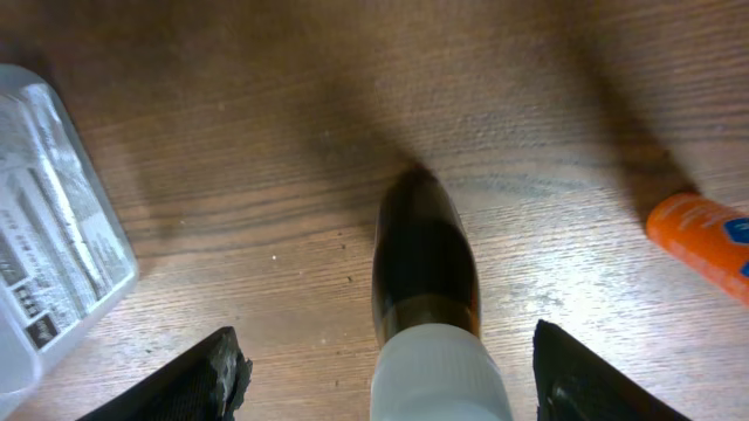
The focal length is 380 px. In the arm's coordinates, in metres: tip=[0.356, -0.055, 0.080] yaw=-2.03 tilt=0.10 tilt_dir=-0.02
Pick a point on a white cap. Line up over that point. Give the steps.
White cap: pixel (438, 380)
Going straight down, the gripper lands at: (370, 348)
Offset right in the image ≈ 0.014 m
Offset up in the image ≈ 0.009 m, ignoring height (the point only appears below the landing spot because of the viewpoint)
Image right, in the arm's axes = (cos(yaw), sin(yaw)) = (cos(-2.03), sin(-2.03)) = (-0.443, -0.896)
Image up, in the arm's axes = (-sin(yaw), cos(yaw)) = (0.896, -0.443)
Move = offset right × image right + offset up × image up = 0.014 × (-0.443, -0.896) + 0.009 × (0.896, -0.443) = (0.002, -0.017) m
Target = tip + move = (0.356, -0.055) + (0.002, -0.017) = (0.358, -0.072) m
Distance to move = √(0.002² + (-0.017)²) = 0.017 m
Lined up before moving (within 0.02 m)? 0.017 < 0.02, so yes
